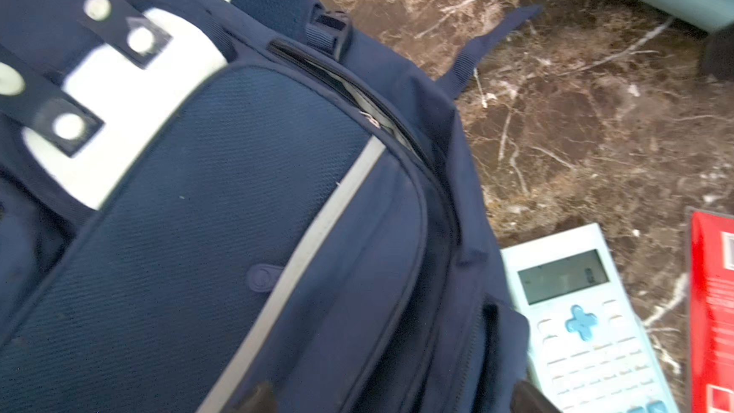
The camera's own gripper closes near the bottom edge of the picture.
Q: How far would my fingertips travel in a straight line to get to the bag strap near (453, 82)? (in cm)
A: 24.1 cm
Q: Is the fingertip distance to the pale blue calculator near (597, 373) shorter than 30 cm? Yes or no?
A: yes
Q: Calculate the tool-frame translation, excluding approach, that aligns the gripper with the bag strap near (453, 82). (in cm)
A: right 5.8 cm, up 8.8 cm
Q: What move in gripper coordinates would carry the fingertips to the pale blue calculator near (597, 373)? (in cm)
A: right 13.5 cm, down 7.0 cm, forward 6.4 cm
